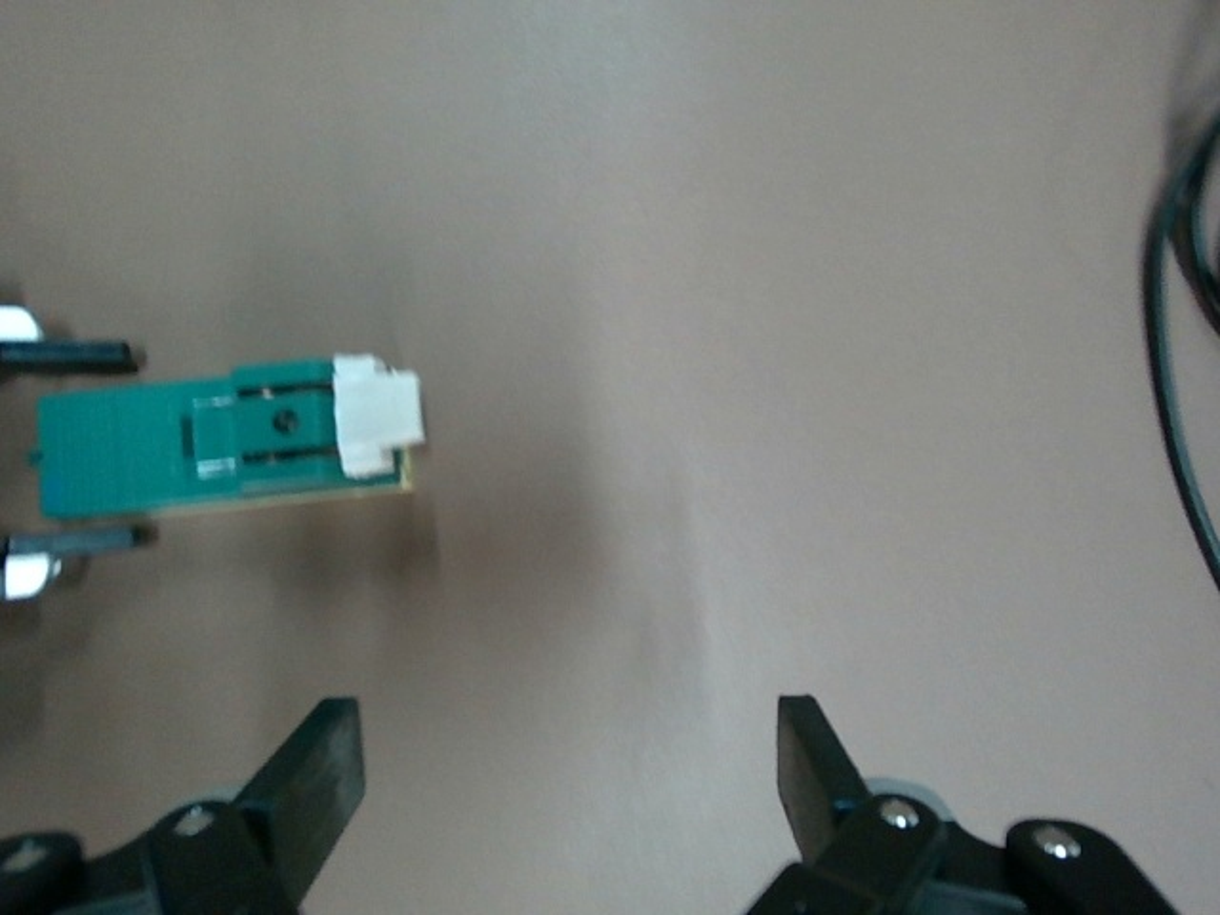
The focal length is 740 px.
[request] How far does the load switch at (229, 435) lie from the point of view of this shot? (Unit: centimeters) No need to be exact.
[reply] 25
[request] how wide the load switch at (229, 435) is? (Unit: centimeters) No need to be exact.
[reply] 4
